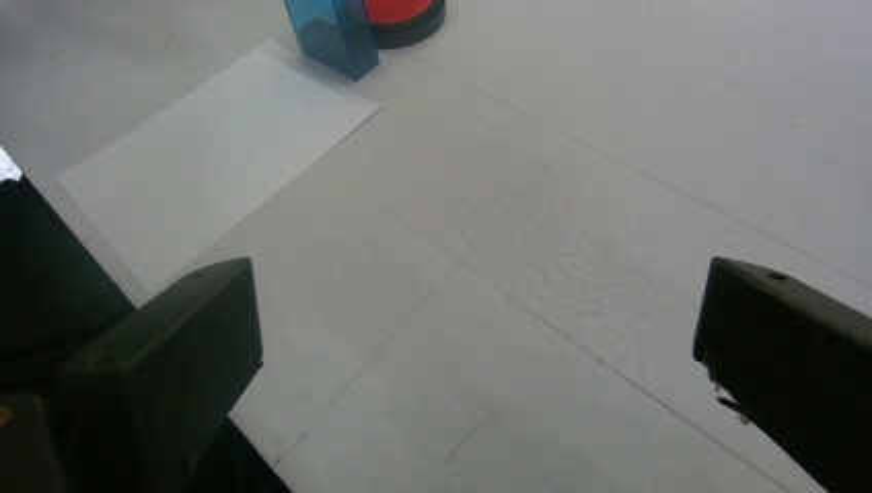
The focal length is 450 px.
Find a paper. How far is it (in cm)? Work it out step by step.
Position in the image: (186, 175)
Opposite edges: (105, 236), (305, 74)
Span in the image = sqrt((305 - 105)^2 + (236 - 74)^2) = 257 px
Real span: about 14.0 cm
Distance from the camera = focal length * real span / span in the image = 450 * 14.0 / 257 = 24.5 cm
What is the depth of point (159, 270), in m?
0.209
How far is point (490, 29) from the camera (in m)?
0.279
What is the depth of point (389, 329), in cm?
18.5
